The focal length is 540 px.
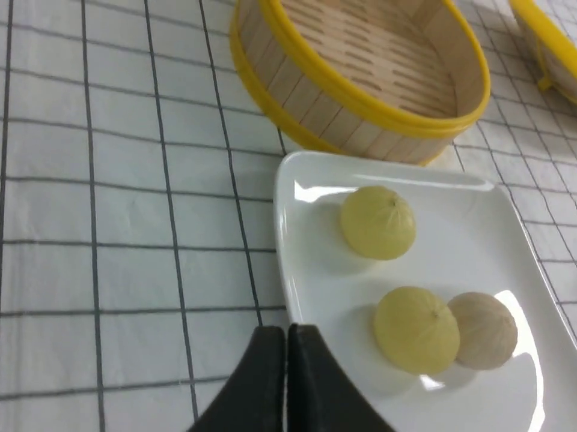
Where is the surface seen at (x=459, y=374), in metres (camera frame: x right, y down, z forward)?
(0.117, 0.109, 0.378)

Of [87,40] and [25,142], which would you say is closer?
[25,142]

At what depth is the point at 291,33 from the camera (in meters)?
0.379

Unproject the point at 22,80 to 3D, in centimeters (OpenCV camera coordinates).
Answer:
(-16.9, -8.7, 34.1)

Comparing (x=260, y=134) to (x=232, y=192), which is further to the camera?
(x=260, y=134)

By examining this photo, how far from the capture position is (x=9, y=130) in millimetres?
318

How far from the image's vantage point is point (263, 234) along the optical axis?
0.369m

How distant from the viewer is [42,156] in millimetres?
320

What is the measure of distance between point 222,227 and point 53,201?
104 mm

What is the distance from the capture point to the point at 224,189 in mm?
373

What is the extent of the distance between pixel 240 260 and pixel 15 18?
22.4 cm

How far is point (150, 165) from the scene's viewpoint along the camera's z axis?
35.4 centimetres

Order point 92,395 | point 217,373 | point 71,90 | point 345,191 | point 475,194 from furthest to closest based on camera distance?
point 475,194, point 345,191, point 71,90, point 217,373, point 92,395

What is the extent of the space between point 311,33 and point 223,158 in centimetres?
15.1

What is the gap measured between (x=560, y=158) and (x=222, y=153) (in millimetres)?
451

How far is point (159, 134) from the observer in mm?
372

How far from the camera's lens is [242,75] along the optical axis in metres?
0.431

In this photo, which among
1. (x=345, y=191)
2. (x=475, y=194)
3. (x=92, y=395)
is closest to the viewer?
(x=92, y=395)

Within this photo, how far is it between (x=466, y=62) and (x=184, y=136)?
274 millimetres

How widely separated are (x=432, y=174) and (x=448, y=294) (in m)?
0.106

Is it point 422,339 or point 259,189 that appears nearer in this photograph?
point 422,339

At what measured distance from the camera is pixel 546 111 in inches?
27.80

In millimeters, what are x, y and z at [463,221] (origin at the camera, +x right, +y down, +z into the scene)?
(148, 4, 470)
